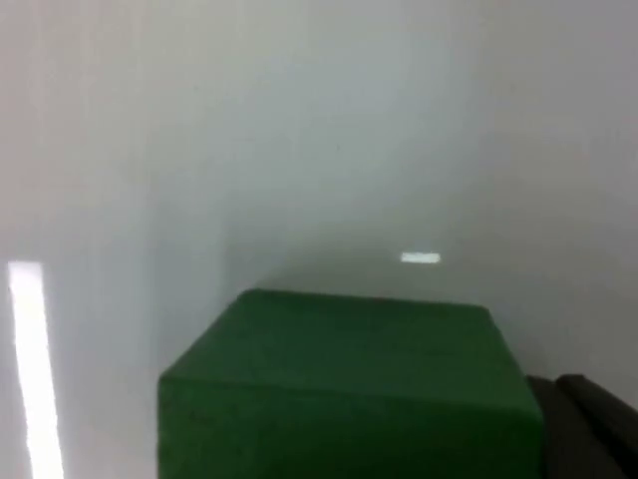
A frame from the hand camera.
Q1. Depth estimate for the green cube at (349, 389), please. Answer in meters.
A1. 0.085

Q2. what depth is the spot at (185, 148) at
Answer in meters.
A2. 0.129

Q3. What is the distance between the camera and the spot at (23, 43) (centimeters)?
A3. 13.0

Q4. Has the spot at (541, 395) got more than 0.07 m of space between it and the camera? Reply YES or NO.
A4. YES

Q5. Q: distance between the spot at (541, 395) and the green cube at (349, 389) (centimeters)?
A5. 4.1

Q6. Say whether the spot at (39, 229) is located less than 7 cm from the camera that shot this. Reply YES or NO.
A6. NO

